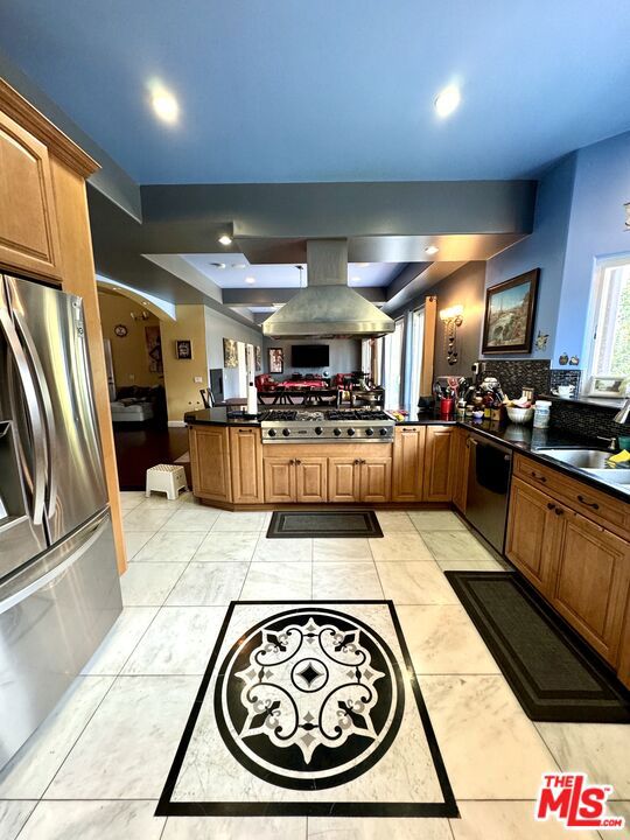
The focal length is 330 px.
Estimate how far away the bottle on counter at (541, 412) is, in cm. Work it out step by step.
Edges: (543, 399), (539, 429)
Real span ≈ 23.6 cm
Span in pixels = √((543 - 539)² + (429 - 399)²) = 30 px
Distance = focal length × real span / span in pixels = 330 × 23.6 / 30 = 259.6 cm
